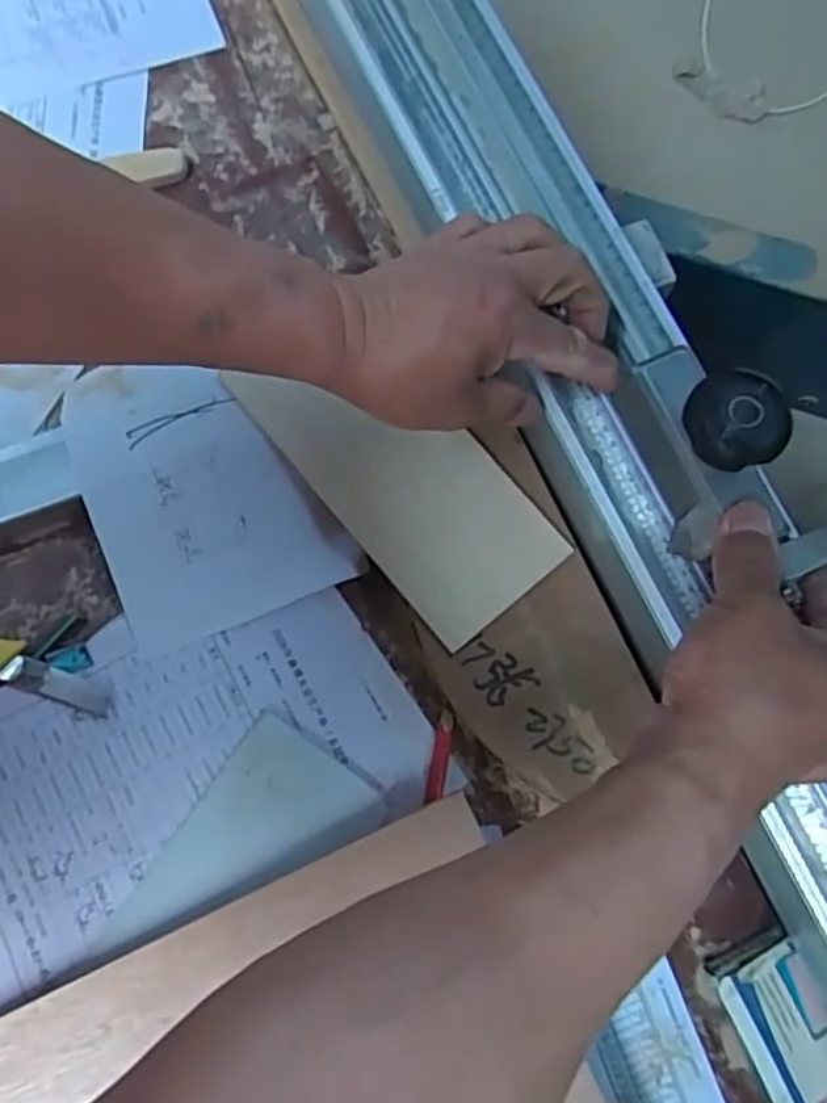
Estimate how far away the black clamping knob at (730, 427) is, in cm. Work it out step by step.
Opposite edges: (682, 421), (793, 421)
True size ≈ 4.9 cm
Size in the image = 793 - 682 = 111 px
Focal length ≈ 790 px
Distance = focal length × true size / size in the image = 790 × 4.9 / 111 = 34.9 cm
